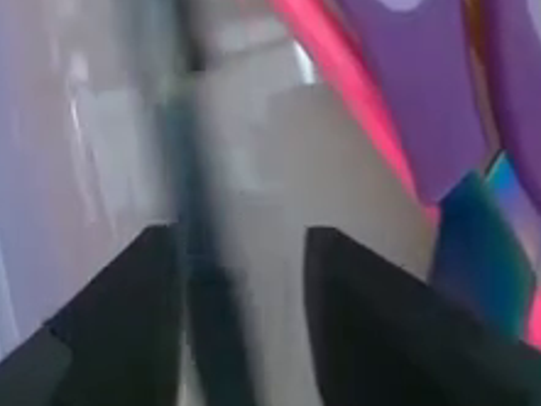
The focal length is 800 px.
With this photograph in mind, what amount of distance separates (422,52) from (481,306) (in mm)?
40

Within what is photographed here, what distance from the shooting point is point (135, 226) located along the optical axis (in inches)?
5.78

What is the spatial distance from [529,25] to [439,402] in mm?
71

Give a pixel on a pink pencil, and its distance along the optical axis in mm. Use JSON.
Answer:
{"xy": [326, 47], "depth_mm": 130}

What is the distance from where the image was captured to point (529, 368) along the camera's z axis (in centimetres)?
7.1

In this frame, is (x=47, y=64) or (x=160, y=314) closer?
(x=160, y=314)

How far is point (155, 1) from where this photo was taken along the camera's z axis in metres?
0.143

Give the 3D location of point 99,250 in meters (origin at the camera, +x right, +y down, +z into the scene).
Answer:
(-0.033, 0.009, 0.148)

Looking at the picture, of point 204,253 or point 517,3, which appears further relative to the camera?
point 204,253

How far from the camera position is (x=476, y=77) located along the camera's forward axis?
0.125m

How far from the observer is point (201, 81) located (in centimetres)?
14.3

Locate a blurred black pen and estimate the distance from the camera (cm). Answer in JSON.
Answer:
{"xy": [179, 96], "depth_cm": 14.3}

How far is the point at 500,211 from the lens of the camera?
12.6 cm

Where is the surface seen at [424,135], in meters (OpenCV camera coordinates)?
(0.023, -0.011, 0.126)

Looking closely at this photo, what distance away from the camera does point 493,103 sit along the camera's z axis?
12.5cm

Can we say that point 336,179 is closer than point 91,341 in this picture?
No

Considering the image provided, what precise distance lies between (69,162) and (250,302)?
0.140 feet

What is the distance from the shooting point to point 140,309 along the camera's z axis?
0.080 metres

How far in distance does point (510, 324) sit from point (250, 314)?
0.142 ft
